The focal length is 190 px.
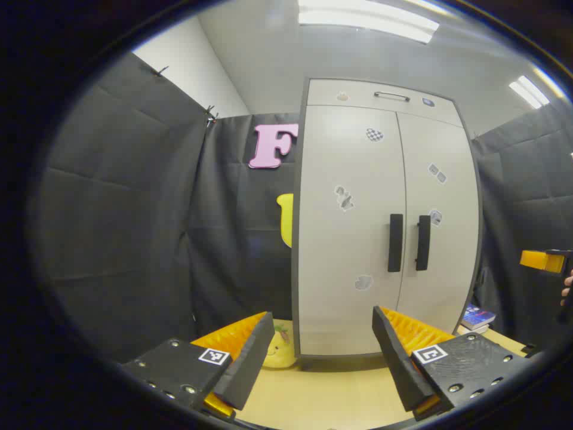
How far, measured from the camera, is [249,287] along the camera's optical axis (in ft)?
3.21

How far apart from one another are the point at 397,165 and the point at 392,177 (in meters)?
0.04

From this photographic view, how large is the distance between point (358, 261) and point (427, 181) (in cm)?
31.4

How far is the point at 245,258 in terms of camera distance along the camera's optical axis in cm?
99.1

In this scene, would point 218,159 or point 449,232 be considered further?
point 218,159

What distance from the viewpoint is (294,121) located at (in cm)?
119.2

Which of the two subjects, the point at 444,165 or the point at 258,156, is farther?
the point at 258,156

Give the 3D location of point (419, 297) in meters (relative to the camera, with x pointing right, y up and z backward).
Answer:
(0.355, -0.266, -0.386)

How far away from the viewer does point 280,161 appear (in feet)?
3.63

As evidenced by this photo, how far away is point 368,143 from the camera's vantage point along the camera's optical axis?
0.44 m

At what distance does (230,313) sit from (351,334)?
791mm

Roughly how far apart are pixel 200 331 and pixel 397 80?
122.08 inches

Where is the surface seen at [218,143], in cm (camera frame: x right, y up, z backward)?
(-46.5, 51.9, -111.6)

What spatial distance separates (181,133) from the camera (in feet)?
3.03

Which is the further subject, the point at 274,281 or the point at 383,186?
the point at 274,281

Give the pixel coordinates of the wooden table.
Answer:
(322, 394)

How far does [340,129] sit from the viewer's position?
45.6cm

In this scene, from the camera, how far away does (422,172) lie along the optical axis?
1.342 feet
